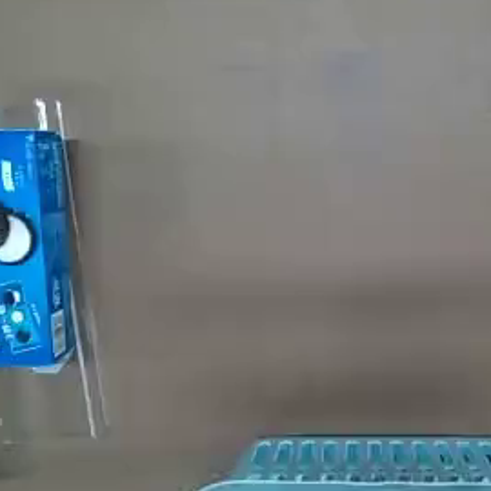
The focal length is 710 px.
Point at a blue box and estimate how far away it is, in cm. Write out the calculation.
Pixel: (6, 248)
Endpoints: (8, 129), (19, 365)
Size in the image = sqrt((19 - 8)^2 + (365 - 129)^2) = 236 px
Actual size ≈ 17.4 cm
Distance = focal length * actual size / size in the image = 710 * 17.4 / 236 = 52.3 cm
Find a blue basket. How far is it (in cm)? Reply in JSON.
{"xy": [395, 459], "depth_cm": 57.8}
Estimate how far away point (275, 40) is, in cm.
56.0
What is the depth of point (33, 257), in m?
0.516
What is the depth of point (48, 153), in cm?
52.3
